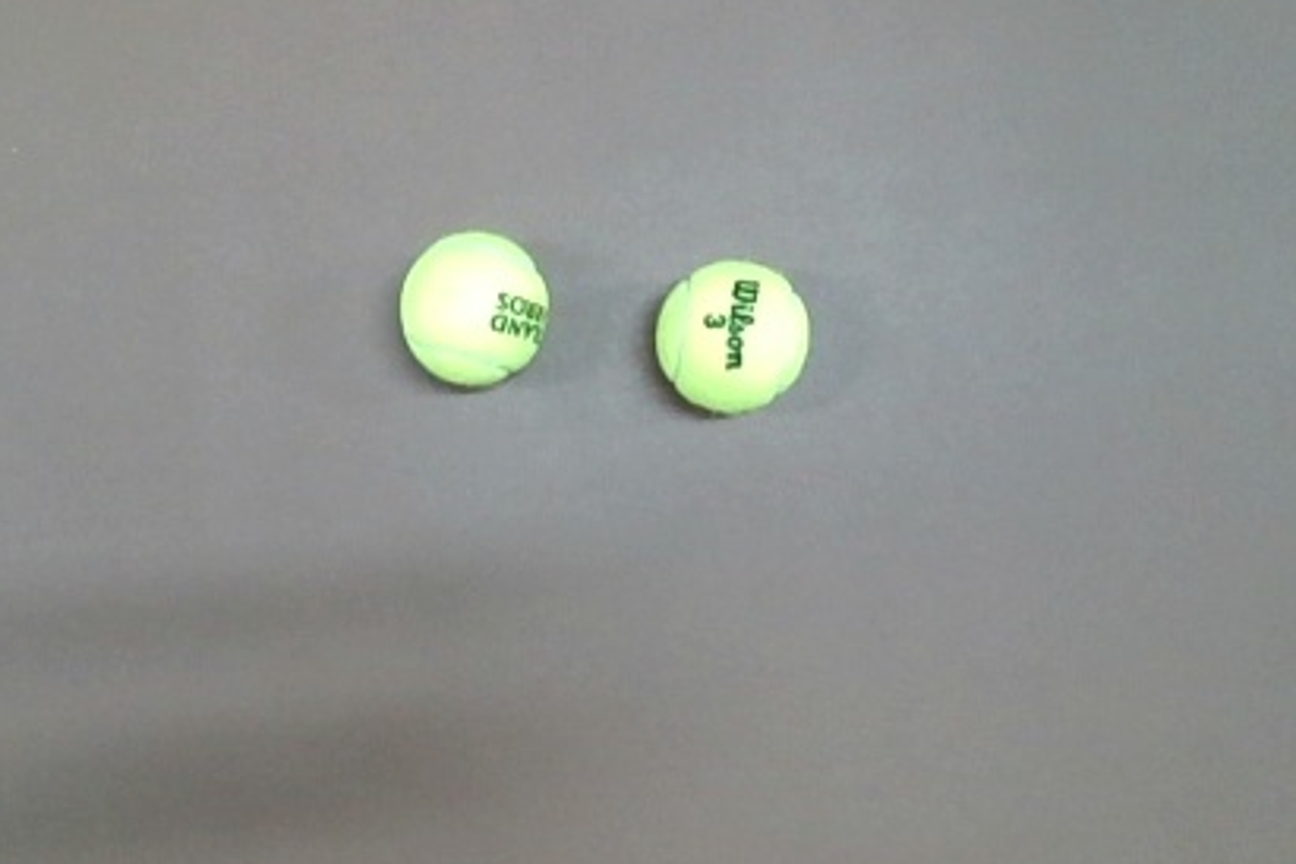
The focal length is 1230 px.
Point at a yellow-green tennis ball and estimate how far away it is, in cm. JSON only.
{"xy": [474, 291], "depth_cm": 53.4}
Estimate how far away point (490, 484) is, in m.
0.596
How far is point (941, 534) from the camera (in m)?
0.593
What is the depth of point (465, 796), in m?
0.604
